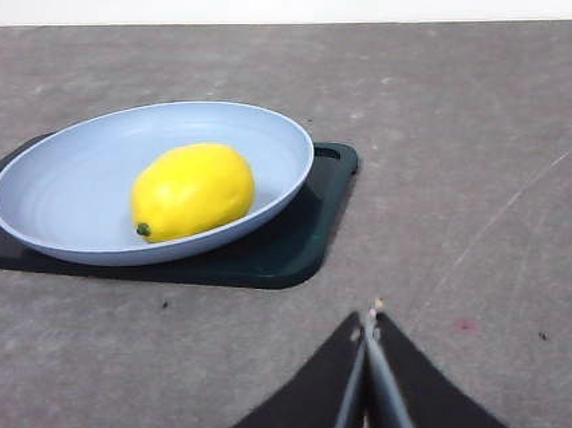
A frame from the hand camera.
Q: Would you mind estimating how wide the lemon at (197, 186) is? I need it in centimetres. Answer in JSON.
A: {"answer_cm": 6.8}
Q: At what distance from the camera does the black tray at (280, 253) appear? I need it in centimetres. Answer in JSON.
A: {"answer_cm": 34.8}
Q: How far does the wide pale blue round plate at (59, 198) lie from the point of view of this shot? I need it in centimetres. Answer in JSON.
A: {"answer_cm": 39.6}
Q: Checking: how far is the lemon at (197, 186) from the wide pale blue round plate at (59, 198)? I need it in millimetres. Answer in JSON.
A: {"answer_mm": 129}
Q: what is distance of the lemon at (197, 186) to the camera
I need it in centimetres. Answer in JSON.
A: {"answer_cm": 32.6}
